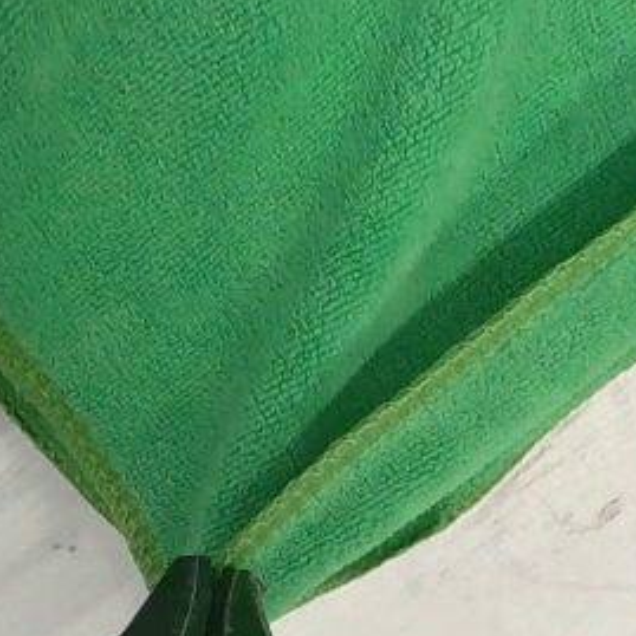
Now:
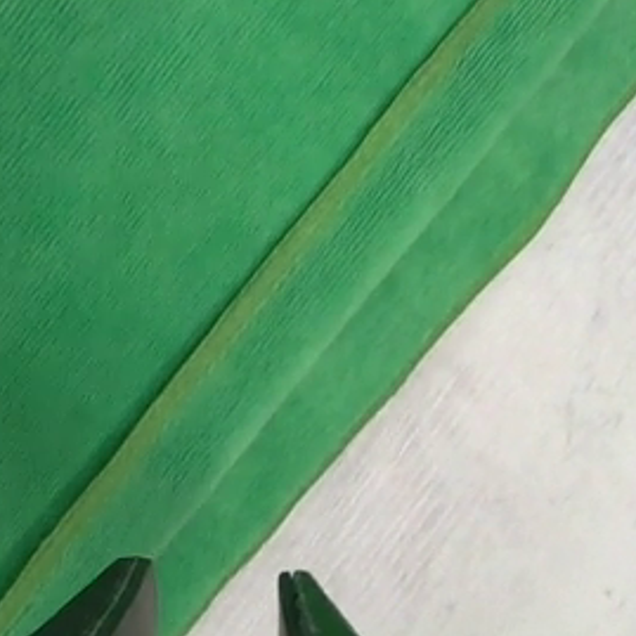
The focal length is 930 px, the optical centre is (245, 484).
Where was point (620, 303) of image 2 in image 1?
out of view
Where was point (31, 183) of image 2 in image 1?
out of view
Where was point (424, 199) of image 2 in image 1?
out of view
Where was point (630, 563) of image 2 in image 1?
out of view
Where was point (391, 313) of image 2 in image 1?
out of view
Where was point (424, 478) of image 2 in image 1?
out of view
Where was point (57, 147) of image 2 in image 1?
out of view
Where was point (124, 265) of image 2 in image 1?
out of view
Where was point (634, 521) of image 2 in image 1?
out of view
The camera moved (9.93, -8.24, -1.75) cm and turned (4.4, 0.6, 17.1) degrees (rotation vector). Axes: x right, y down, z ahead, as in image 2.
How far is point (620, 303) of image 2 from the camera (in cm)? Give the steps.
Same point in image 1: out of view, so can't triangulate
Depth by eye ≈ 25.8 cm
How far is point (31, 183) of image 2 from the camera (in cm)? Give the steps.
Same point in image 1: out of view, so can't triangulate
Depth by eye ≈ 17.3 cm
